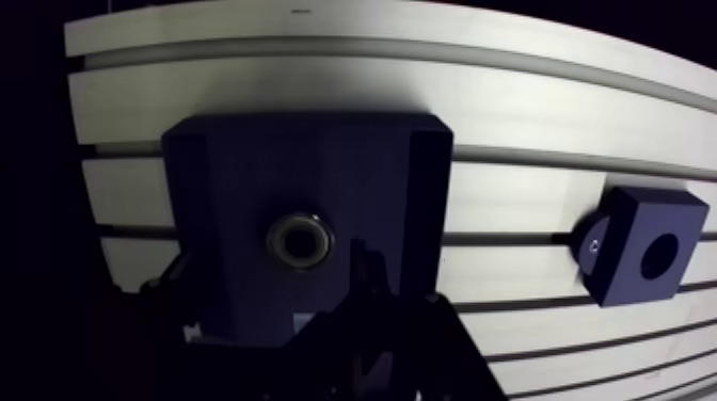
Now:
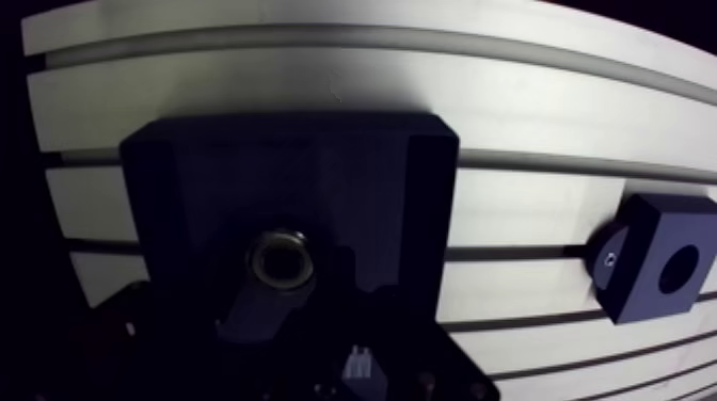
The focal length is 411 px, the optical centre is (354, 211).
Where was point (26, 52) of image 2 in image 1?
[67, 54]
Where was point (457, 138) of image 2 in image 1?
[452, 134]
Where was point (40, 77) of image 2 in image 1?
[80, 76]
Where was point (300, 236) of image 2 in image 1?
[316, 219]
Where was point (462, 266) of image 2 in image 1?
[458, 250]
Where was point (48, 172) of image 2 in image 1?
[84, 163]
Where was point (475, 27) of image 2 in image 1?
[468, 39]
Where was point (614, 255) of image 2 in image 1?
[597, 242]
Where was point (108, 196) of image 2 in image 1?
[141, 185]
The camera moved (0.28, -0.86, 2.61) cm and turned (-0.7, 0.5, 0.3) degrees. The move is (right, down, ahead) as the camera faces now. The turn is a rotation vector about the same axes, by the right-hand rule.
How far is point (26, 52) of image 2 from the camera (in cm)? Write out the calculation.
In image 1: (67, 54)
Lens distortion: too large to triangulate
Estimated depth: about 13.8 cm
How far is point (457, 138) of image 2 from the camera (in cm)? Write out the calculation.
In image 1: (452, 134)
Lens distortion: small
Without the rotation = (452, 134) rotated by (0.7, -0.5, -0.3) degrees = (448, 128)
Parallax in y = 128 - 138 = -10 px
Pixels from centre = 128 - 211 = -83 px
Depth = (focal length * move down - pixels from centre * move ahead) / parallax = (411 * (-0.86) - (-83) * 2.61) / (-10) = (-353.46 - (-216.63)) / (-10) = -136.83 / (-10) = 13.7 cm
